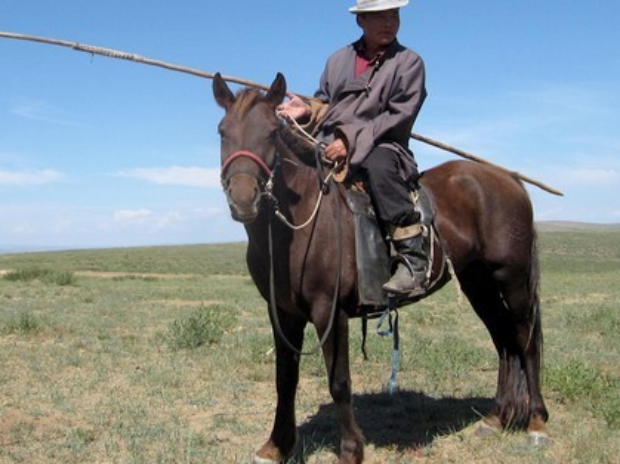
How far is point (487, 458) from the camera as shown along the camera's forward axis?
561 cm

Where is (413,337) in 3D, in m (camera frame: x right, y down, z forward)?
(1.69, 1.74, 11.86)

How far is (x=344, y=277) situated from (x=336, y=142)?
963 mm

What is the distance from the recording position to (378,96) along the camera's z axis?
5.20 m

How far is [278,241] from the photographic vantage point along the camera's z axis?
4843 millimetres

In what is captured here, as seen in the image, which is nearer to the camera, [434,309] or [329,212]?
[329,212]

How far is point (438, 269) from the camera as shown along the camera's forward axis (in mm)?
5640

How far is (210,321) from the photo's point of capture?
1137 centimetres

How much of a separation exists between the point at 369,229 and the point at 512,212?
5.82 ft

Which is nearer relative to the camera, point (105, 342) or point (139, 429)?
point (139, 429)

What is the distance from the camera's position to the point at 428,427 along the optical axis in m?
6.55

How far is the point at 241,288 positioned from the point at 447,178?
23564 millimetres

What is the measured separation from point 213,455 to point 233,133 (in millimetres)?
2620

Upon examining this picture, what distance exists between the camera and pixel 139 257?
238ft

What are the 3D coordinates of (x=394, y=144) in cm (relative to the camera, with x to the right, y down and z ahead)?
(62, -65, 528)

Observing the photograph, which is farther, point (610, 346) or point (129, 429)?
point (610, 346)

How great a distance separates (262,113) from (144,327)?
10.1 meters

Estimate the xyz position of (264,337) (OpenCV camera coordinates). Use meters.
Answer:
(-0.71, 1.62, 10.77)

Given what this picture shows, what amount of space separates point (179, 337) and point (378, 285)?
640 cm

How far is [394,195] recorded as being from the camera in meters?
5.10

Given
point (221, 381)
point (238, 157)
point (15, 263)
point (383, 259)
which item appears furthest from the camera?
point (15, 263)

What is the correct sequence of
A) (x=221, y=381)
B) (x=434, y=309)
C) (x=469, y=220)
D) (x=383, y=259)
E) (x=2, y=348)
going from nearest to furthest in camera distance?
(x=383, y=259)
(x=469, y=220)
(x=221, y=381)
(x=2, y=348)
(x=434, y=309)

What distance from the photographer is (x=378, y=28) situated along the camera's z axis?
528cm
